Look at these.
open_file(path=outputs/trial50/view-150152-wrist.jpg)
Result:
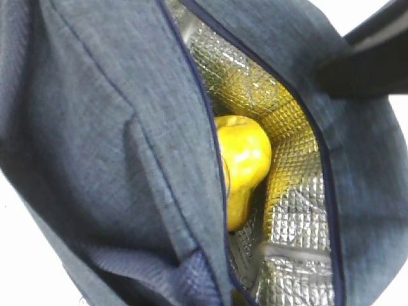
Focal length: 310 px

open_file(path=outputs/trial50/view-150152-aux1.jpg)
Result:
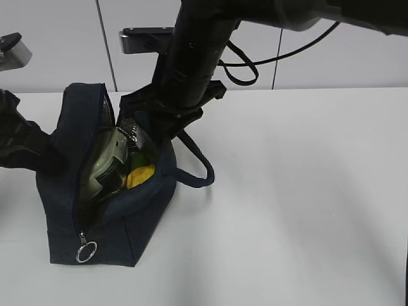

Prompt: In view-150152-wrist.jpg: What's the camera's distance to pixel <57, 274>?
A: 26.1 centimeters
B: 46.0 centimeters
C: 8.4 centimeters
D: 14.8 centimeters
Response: A

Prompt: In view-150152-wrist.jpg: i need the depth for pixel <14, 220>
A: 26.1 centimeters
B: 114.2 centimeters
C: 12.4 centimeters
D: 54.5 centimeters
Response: A

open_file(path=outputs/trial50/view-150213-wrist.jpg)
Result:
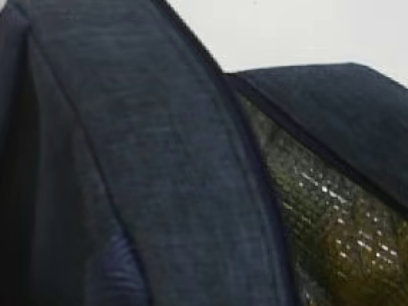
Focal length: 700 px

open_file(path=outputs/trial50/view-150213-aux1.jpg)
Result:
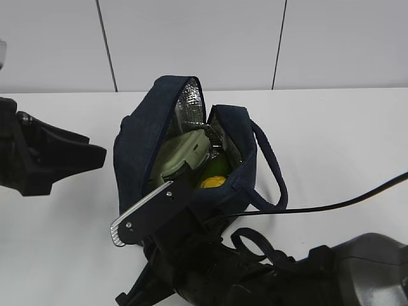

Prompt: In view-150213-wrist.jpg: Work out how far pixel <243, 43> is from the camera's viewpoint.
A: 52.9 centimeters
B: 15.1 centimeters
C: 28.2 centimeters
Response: A

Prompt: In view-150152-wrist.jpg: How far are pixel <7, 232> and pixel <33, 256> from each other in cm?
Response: 2.9 centimeters

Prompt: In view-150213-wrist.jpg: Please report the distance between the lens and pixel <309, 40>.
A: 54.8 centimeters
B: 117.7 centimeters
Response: A

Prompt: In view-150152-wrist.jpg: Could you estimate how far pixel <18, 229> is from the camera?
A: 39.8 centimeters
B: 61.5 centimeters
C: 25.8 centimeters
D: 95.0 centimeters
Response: C

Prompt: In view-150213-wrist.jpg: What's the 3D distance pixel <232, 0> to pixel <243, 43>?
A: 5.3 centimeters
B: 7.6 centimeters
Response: A

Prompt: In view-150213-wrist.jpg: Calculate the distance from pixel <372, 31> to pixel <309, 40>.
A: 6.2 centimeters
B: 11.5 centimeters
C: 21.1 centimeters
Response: A

